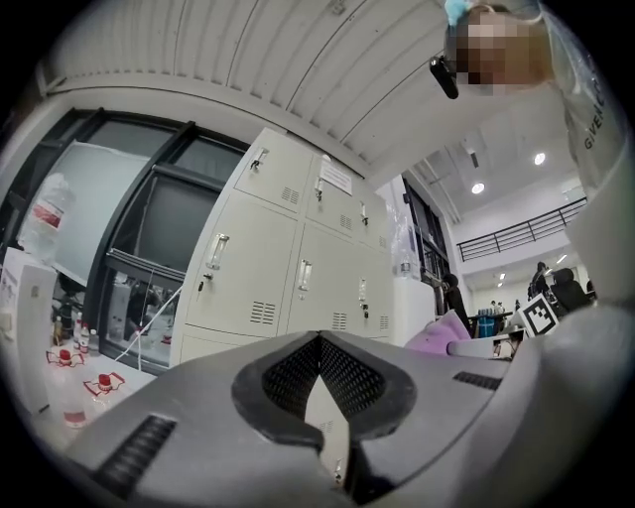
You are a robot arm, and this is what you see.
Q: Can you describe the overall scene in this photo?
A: This is a fisheye view from a gripper inside a bright indoor space with a ribbed ceiling and dark-framed windows. A pale metal cabinet stands ahead, with plastic bottles to the left and a person with a blurred face at the upper right. More people and a black railing can be seen in the background on the right.
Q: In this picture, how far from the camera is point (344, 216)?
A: 72.5 cm
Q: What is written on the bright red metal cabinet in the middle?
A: The cabinet is pale off-white, not red.
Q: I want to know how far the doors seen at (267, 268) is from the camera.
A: 46.5 cm
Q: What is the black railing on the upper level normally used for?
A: It keeps people from falling off the edge of the raised floor.
